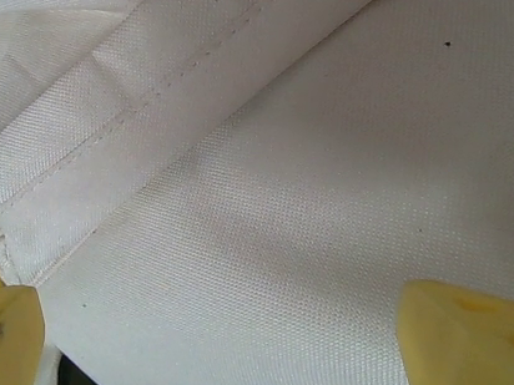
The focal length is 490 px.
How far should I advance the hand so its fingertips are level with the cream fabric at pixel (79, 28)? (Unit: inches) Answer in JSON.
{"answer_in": 3.9}
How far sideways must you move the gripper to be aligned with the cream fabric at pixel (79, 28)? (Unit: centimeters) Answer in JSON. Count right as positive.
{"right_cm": -4.7}
